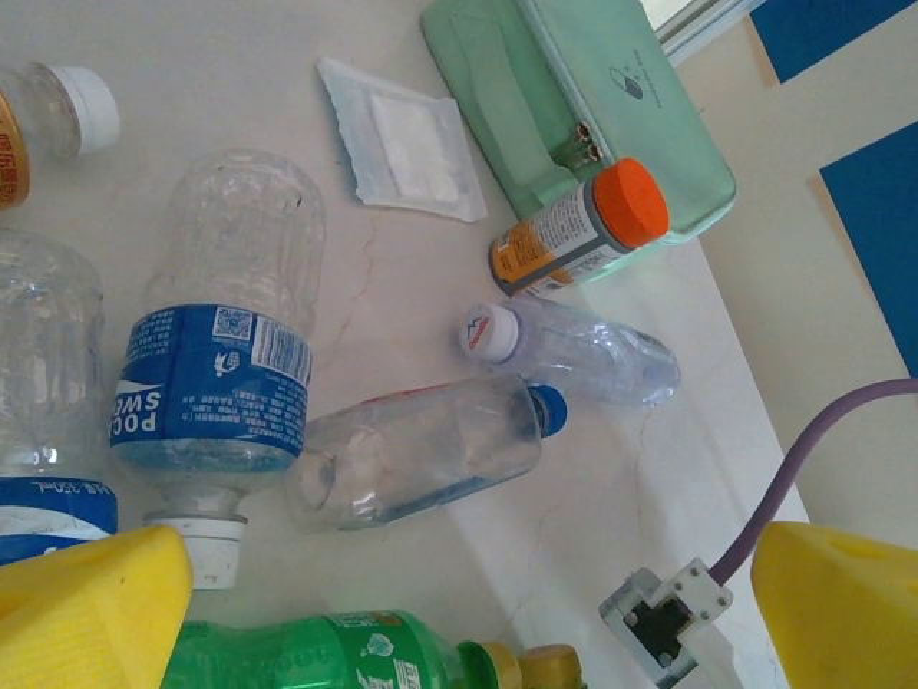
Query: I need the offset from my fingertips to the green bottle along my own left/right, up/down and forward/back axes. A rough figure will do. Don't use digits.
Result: Left by twenty-seven millimetres, down by one hundred six millimetres, forward by fifty-nine millimetres
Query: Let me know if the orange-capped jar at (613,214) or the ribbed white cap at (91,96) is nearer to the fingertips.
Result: The ribbed white cap
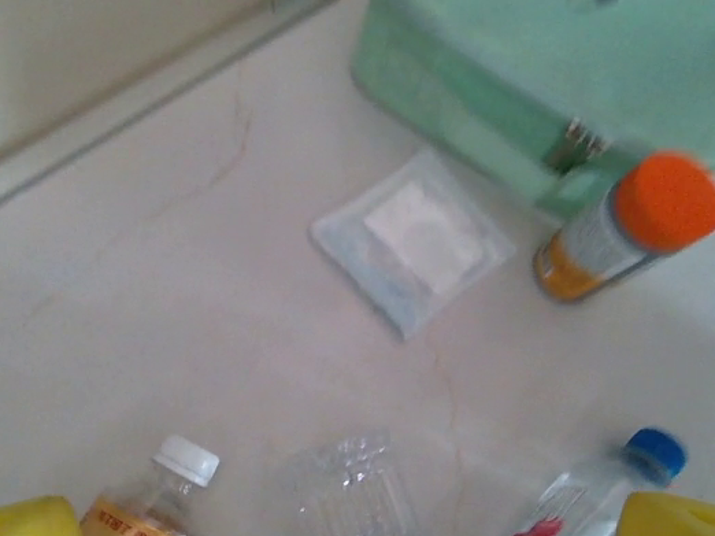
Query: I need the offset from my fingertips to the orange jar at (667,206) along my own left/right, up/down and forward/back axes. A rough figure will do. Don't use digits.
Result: Right by one hundred sixty-eight millimetres, up by six millimetres, forward by two hundred eight millimetres
